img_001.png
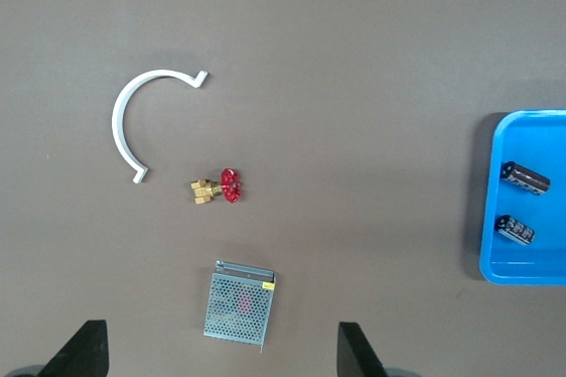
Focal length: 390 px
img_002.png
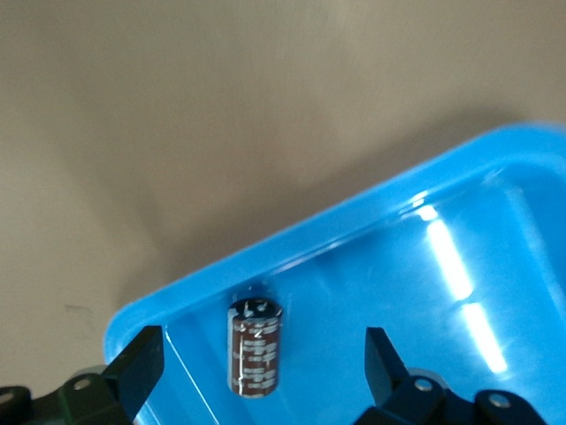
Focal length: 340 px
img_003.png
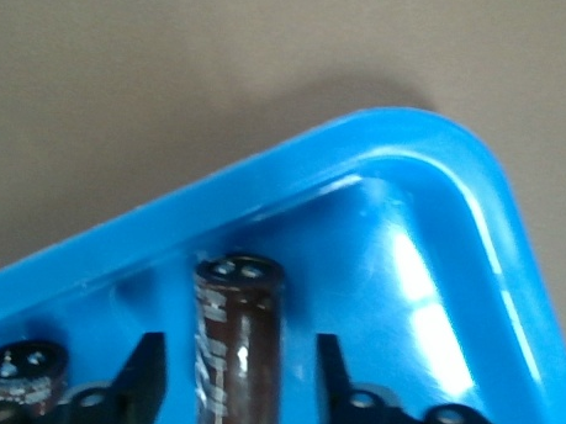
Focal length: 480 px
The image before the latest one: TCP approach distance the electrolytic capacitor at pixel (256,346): 1.7 centimetres
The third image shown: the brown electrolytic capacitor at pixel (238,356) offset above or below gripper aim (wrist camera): 1.2 centimetres up
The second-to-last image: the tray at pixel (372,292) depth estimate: 19.0 centimetres
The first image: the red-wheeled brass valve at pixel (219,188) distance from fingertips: 44.8 centimetres
